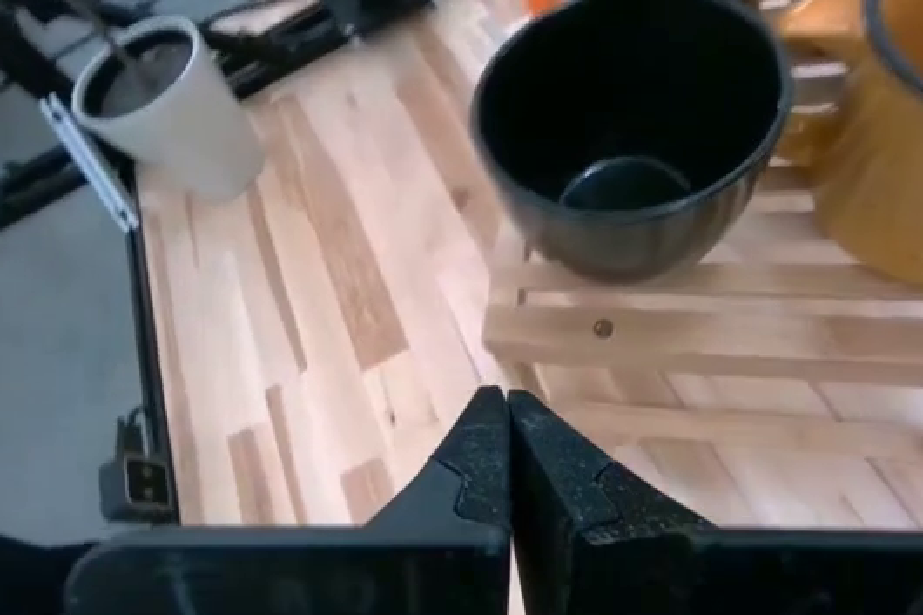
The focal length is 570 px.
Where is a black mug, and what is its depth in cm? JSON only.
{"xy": [638, 87], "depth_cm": 25.0}
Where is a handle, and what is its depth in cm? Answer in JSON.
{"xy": [835, 32], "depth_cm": 19.7}
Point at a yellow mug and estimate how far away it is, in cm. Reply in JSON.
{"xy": [896, 154], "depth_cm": 18.6}
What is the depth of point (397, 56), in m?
0.645
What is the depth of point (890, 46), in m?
0.169
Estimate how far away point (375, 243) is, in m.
0.537
